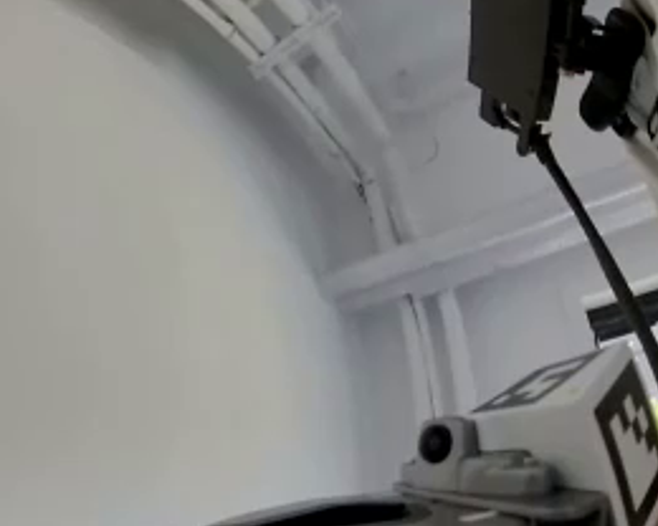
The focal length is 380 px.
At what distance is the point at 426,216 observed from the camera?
2304 mm

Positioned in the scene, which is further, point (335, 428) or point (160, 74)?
point (335, 428)

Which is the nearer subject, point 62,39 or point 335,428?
point 62,39

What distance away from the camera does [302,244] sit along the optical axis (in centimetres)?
198.5

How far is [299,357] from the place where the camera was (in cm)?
155.7

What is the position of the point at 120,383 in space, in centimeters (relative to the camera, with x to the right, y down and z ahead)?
(-45.1, 27.0, 73.8)

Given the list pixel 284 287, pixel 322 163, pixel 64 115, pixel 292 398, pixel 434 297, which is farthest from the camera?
pixel 322 163

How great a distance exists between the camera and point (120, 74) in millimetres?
1182

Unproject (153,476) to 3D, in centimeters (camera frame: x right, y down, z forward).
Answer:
(-36.8, 49.7, 72.9)

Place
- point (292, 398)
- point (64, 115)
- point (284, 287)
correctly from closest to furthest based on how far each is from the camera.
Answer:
point (64, 115), point (292, 398), point (284, 287)

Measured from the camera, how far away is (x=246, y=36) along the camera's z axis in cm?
153.8

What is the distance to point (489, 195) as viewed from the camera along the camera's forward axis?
2.25 metres

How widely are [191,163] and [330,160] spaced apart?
116.7cm

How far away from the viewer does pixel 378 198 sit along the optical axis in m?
2.36

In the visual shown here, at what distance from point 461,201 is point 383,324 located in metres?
0.80

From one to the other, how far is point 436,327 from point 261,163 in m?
1.20

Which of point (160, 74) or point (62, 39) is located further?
point (160, 74)

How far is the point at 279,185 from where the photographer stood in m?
2.00

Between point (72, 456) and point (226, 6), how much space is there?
164.5 centimetres

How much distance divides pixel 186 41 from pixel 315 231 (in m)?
1.20

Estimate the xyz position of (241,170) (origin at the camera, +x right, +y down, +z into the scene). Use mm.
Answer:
(-361, -415, 1692)

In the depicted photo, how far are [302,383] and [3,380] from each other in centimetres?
115.8

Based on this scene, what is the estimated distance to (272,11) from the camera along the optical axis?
157.8 centimetres
